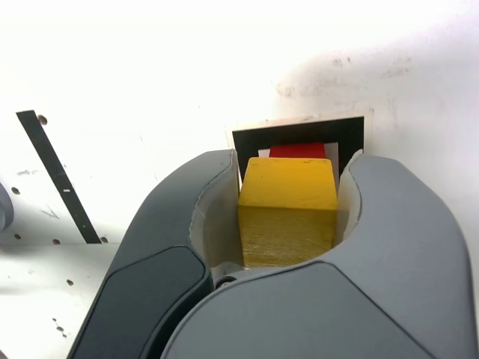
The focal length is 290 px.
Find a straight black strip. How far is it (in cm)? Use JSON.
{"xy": [32, 126], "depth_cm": 26.0}
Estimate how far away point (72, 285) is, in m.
0.365
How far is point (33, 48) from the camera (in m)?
0.225
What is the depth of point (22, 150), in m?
0.275
